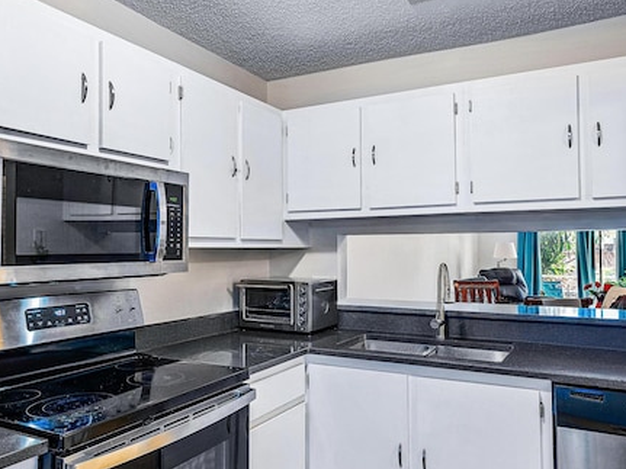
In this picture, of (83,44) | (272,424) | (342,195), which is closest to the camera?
(83,44)

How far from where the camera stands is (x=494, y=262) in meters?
3.94

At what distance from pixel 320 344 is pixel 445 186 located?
37.2 inches

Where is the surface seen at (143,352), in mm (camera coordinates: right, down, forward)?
(-752, 523, 2279)

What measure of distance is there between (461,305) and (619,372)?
94 cm

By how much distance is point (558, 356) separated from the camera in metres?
2.14

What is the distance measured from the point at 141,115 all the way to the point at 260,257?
1345 millimetres

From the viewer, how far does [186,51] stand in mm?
2652

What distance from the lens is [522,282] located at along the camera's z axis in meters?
3.81

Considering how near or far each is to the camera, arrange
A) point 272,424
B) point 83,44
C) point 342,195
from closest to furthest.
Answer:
1. point 83,44
2. point 272,424
3. point 342,195

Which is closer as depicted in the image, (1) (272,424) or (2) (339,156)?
(1) (272,424)

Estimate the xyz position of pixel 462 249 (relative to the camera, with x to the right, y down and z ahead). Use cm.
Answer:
(122, 12, 420)

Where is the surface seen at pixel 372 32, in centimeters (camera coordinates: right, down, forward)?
(29, -98, 256)

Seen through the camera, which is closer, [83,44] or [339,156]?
[83,44]

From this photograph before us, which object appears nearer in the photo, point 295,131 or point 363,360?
point 363,360

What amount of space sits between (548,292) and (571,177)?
160cm

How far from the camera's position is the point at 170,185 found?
198cm

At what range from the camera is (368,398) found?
2.21 metres

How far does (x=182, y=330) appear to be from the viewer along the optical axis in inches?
99.2

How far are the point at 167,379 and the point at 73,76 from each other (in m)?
1.06

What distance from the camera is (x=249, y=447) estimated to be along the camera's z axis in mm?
1907

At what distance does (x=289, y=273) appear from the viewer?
3.15 meters

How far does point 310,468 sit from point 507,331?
1.15m
